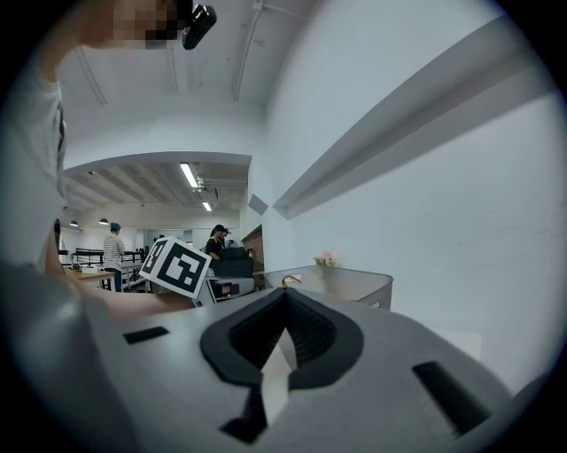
- nearest to cam (point x=175, y=203|point x=262, y=220): point x=262, y=220
- nearest to cam (point x=264, y=143|point x=166, y=283): point x=166, y=283
- nearest to cam (point x=172, y=267|point x=205, y=263): point x=172, y=267
- Euclidean point x=172, y=267–point x=264, y=143: 175.1 cm
- point x=205, y=263 distance from point x=358, y=130: 60.2 cm
